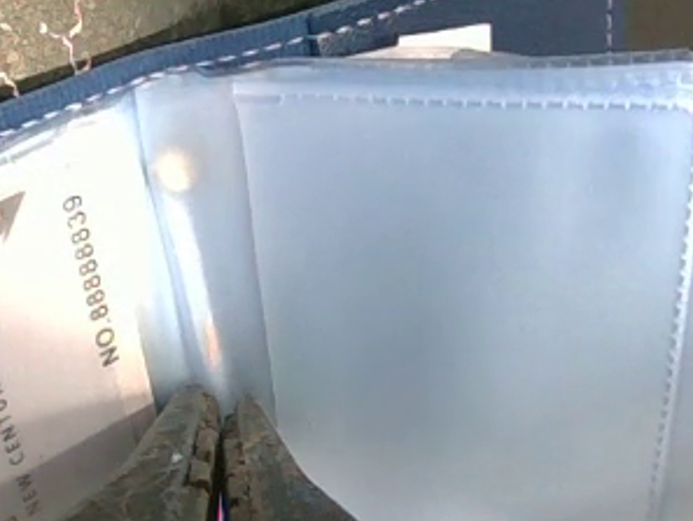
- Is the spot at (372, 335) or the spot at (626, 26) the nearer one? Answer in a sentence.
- Pretty sure it's the spot at (372, 335).
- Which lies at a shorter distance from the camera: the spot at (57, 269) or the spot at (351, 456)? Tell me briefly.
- Going with the spot at (57, 269).
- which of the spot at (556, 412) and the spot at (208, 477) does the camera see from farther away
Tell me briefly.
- Farther: the spot at (556, 412)
